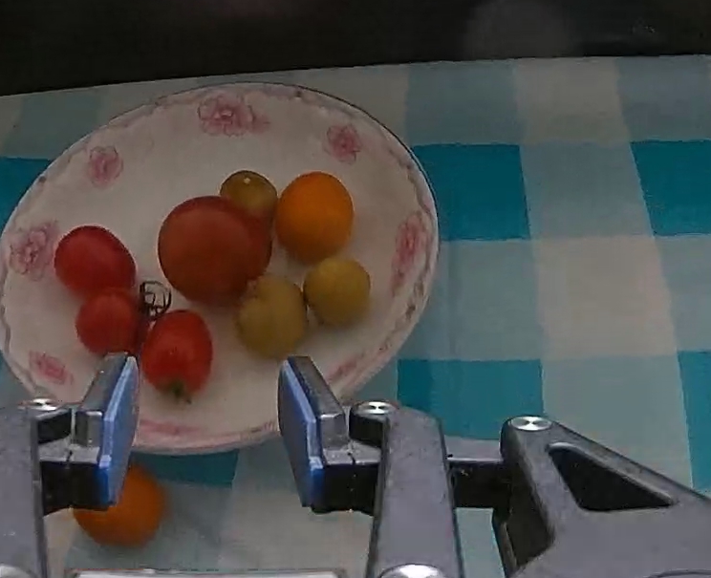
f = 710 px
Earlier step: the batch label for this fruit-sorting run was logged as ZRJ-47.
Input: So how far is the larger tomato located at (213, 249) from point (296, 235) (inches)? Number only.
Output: 1.4
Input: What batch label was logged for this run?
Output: ZRJ-47
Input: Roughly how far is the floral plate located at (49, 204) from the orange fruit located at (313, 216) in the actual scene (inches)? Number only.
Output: 4.7
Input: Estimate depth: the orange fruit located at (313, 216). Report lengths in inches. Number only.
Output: 10.6
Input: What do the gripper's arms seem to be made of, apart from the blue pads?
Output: Grey metal
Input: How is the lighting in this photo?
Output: Rather dim
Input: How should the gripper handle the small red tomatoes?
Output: Grip gently to avoid squashing them
